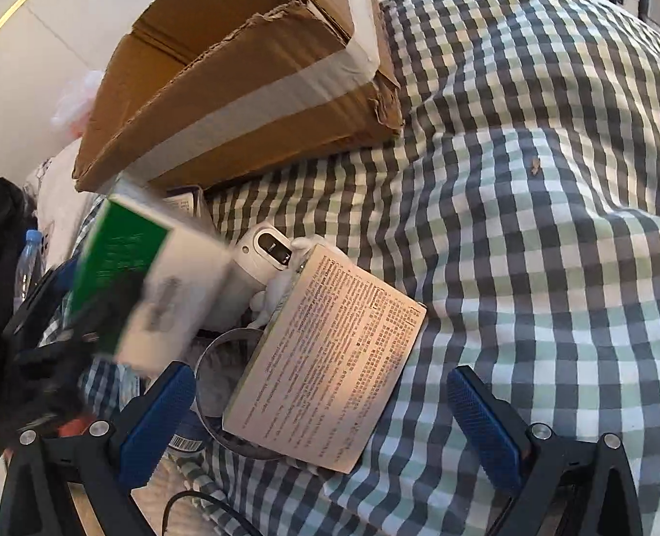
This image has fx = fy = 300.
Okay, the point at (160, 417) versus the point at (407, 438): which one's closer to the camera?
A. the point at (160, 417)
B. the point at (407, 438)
A.

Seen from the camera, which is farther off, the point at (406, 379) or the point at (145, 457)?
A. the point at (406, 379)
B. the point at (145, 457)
A.

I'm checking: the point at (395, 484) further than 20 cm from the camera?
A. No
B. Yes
A.

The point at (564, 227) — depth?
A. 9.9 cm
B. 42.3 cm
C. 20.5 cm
A.

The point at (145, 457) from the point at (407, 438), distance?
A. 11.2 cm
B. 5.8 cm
A.

